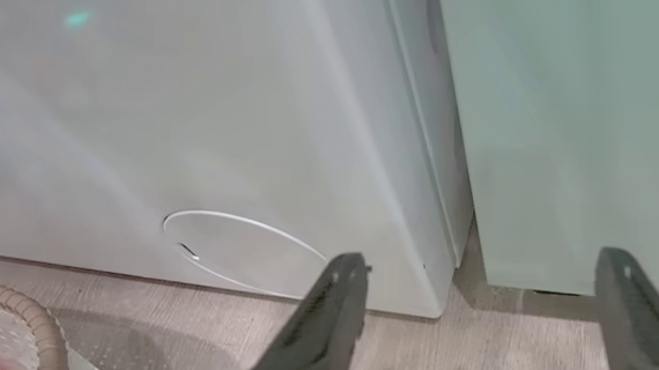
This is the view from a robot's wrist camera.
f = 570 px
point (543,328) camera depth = 15in
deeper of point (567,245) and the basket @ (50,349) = The basket @ (50,349)
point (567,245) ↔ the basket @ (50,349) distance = 10in
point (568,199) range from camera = 9in
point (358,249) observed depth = 13in
